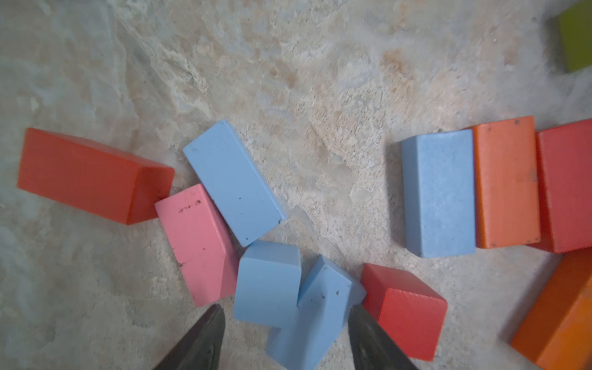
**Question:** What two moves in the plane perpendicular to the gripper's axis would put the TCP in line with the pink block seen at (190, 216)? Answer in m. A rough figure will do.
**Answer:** Left 0.05 meters and up 0.03 meters

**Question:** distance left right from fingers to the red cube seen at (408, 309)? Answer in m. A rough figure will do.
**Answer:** Right 0.06 meters

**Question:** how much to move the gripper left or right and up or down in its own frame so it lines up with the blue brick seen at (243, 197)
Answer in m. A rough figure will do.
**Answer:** Left 0.02 meters and up 0.04 meters

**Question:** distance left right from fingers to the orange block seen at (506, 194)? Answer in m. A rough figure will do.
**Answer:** Right 0.11 meters

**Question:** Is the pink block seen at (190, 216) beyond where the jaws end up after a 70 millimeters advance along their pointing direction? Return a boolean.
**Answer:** False

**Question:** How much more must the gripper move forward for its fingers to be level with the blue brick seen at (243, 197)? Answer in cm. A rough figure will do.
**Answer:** About 3 centimeters

